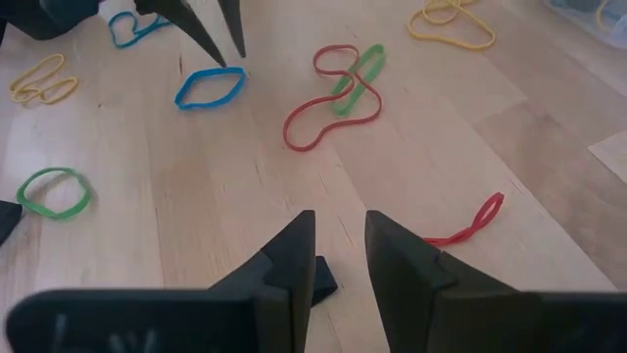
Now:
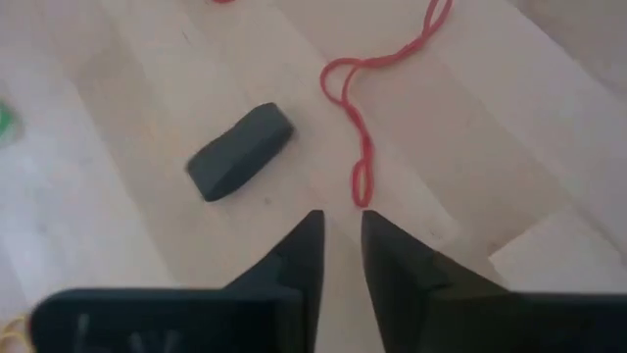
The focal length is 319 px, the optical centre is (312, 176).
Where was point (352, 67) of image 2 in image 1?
hidden
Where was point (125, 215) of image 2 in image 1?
hidden
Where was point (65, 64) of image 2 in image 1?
[153, 164]
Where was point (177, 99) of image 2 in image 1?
[238, 223]
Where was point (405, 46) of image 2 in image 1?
[454, 234]
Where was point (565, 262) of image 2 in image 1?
out of view
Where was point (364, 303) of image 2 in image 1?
out of view
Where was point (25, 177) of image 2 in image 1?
[82, 255]
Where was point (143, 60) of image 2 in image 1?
[219, 180]
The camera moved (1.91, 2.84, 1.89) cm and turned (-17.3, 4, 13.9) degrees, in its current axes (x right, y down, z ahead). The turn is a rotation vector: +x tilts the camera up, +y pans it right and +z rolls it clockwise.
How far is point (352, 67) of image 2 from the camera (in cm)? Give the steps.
Same point in image 1: hidden, so can't triangulate
Estimated depth ≈ 17.8 cm
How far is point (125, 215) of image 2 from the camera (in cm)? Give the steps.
Same point in image 1: hidden, so can't triangulate
Estimated depth ≈ 19.2 cm
